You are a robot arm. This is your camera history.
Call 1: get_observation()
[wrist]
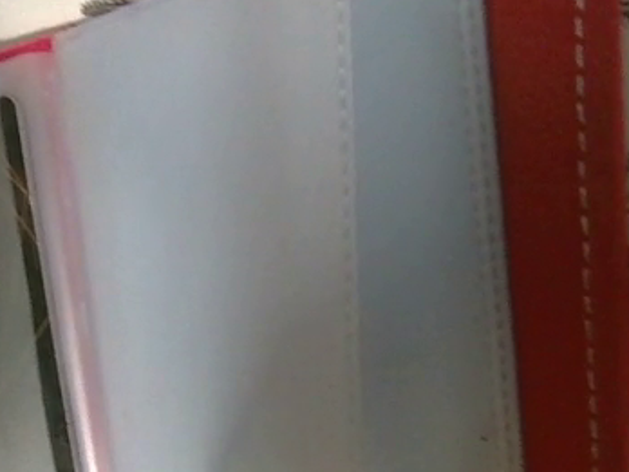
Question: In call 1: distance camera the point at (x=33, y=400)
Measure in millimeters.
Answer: roughly 123 millimetres

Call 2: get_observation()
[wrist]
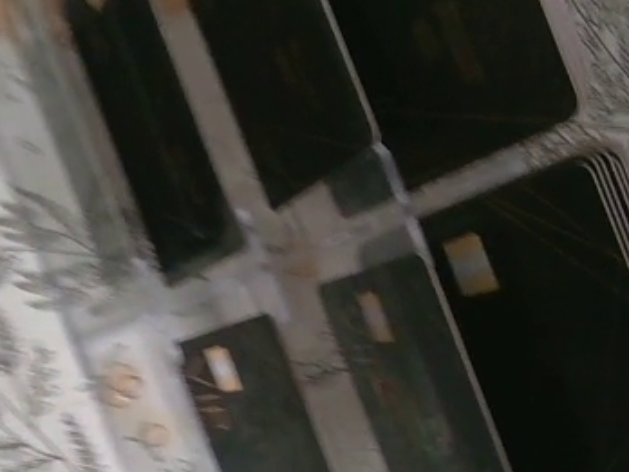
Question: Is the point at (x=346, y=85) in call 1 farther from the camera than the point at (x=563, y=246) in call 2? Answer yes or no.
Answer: no

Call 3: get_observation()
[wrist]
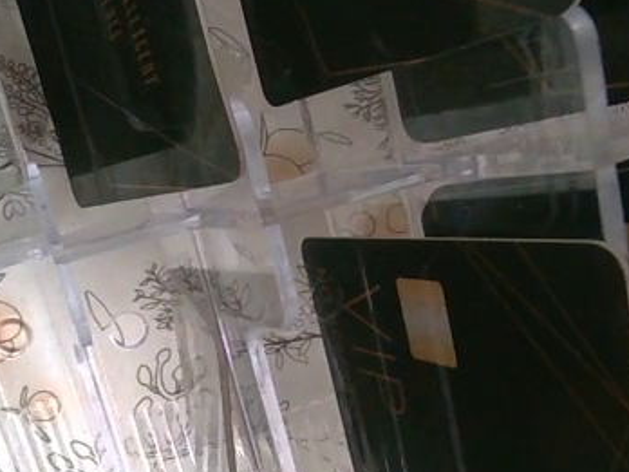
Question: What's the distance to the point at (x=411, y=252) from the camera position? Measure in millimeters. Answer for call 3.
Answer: roughly 86 millimetres

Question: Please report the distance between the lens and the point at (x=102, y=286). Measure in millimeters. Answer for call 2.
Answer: roughly 210 millimetres

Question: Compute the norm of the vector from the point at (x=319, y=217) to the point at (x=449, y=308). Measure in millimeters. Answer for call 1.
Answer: roughly 20 millimetres

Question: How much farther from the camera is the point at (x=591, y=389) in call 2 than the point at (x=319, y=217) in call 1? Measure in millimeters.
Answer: 30 millimetres

